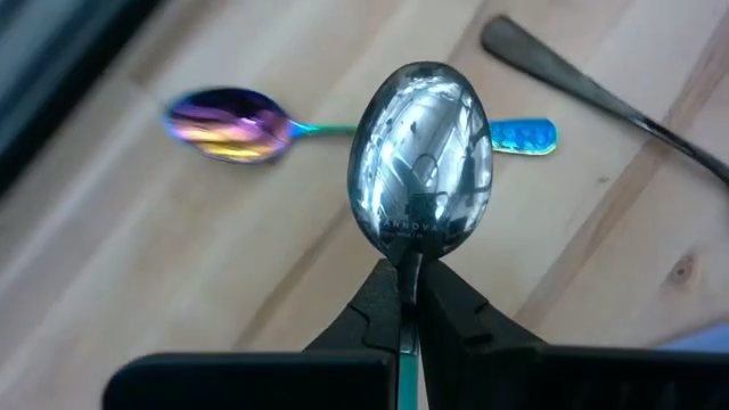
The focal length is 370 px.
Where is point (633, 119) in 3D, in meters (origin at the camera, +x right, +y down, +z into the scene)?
(0.125, -0.042, 0.172)

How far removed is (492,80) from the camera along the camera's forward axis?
6.96 inches

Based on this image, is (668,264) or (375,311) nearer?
(375,311)

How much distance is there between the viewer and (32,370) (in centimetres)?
17.7

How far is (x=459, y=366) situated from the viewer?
59 mm

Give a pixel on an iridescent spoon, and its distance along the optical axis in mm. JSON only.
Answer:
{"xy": [228, 123], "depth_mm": 164}

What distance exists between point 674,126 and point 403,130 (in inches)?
6.14

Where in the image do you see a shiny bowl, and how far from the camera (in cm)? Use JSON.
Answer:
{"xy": [422, 160], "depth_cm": 9.5}

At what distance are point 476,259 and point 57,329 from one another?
0.20 m

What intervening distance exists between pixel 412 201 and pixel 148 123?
0.506 feet

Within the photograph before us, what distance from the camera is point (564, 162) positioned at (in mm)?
173

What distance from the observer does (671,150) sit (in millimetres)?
171

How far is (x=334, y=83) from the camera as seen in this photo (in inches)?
7.08

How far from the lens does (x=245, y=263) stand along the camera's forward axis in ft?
0.58

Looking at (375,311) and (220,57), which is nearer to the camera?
(375,311)

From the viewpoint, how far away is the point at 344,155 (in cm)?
17.8

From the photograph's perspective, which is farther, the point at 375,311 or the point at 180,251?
the point at 180,251

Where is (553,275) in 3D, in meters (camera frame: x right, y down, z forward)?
(0.086, 0.031, 0.170)

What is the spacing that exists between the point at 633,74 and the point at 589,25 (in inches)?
1.24
